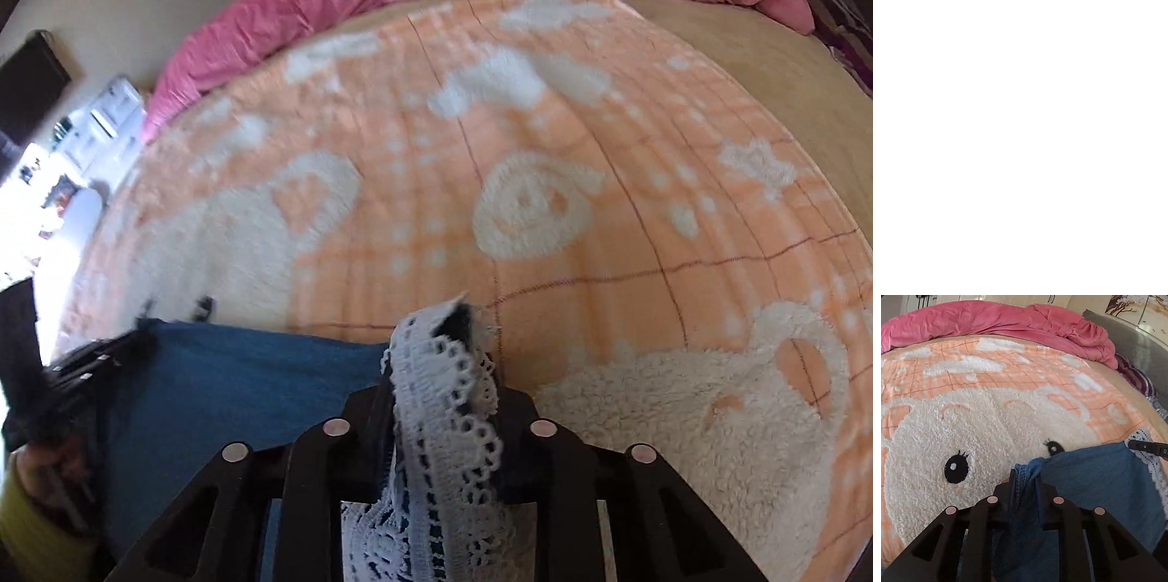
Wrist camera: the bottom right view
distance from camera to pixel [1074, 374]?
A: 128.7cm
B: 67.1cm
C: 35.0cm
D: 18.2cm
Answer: C
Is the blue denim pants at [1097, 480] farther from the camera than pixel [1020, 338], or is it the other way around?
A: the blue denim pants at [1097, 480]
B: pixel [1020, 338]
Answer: B
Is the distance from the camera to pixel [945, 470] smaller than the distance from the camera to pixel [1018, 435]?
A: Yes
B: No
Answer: A
